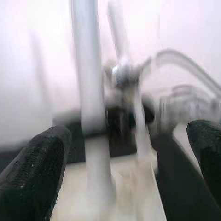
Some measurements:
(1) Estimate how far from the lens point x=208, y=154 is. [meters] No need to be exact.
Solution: 0.08
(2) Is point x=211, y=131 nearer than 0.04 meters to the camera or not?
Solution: No
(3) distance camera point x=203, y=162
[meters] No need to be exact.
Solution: 0.08
